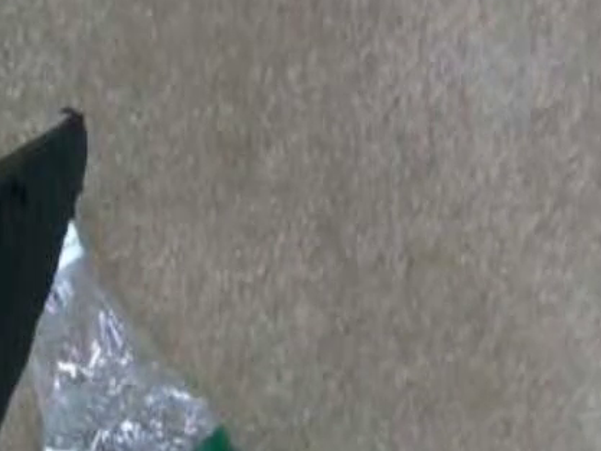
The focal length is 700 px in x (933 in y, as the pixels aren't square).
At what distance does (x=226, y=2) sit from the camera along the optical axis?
320 millimetres

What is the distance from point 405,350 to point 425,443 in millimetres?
35

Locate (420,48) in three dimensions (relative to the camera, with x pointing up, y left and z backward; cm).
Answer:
(6.9, -6.1, -35.3)

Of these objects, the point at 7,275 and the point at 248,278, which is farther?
the point at 248,278

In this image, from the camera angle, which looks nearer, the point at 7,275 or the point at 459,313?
the point at 7,275

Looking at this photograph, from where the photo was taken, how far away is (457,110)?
359mm

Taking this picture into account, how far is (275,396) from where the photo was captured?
1.060ft

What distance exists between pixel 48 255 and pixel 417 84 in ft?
0.88

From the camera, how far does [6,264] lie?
97 millimetres

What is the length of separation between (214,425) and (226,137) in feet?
0.32

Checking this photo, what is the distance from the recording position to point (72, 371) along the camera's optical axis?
292mm

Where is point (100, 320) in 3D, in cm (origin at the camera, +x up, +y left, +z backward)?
(-2.9, 8.3, -29.8)

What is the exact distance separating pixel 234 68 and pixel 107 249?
0.271 feet

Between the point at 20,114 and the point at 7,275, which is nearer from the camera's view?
the point at 7,275

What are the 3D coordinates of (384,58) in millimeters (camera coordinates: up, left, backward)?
(64, -42, -346)

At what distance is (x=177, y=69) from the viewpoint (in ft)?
1.02

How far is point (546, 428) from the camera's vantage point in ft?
1.22

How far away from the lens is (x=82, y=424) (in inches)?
11.36

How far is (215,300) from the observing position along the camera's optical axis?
1.034 feet

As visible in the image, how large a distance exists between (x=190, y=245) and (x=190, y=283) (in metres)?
0.01

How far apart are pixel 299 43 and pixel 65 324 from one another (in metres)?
0.14
